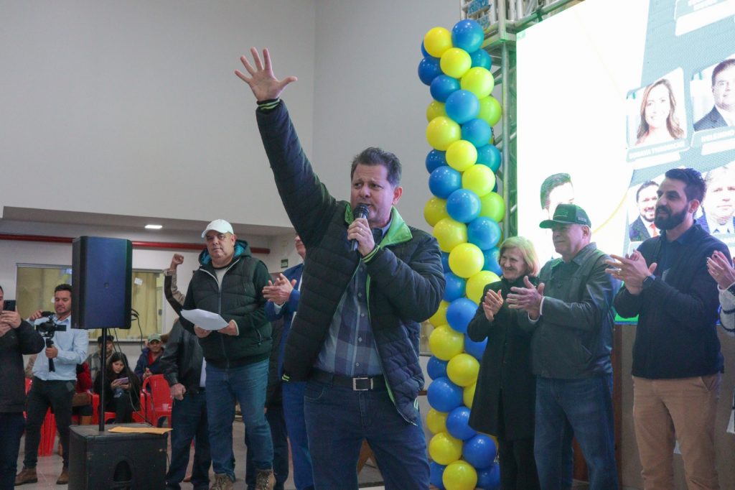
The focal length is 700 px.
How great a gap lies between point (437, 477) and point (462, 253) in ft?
4.94

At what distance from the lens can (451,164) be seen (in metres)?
4.69

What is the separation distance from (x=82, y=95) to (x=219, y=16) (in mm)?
2101

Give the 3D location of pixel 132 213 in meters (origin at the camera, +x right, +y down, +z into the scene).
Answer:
(-2.77, -0.37, 8.25)

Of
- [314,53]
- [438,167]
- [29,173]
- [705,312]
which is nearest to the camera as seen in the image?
[705,312]

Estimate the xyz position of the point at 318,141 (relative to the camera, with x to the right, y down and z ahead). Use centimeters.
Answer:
(-65, -137, 930)

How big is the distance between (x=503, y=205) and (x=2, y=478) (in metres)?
3.56

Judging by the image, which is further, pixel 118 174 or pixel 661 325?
pixel 118 174

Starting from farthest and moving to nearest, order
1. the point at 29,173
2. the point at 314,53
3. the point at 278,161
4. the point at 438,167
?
1. the point at 314,53
2. the point at 29,173
3. the point at 438,167
4. the point at 278,161

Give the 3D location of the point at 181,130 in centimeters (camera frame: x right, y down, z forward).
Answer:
(-229, -141, 862)

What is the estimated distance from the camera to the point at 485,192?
462 centimetres

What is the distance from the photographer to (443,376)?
4680 mm

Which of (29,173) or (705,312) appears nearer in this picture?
(705,312)

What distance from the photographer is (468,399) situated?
14.8 feet

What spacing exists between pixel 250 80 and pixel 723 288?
2.09 m

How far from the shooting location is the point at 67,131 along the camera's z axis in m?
7.93

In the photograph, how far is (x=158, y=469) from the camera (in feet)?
11.4

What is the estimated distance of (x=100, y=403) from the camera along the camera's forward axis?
12.1 ft

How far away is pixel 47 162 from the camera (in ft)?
25.6

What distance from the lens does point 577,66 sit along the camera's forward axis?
4363 mm

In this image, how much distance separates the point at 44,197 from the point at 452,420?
5.55m

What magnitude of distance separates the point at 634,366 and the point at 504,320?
2.33ft

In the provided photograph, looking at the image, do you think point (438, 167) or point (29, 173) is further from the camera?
point (29, 173)
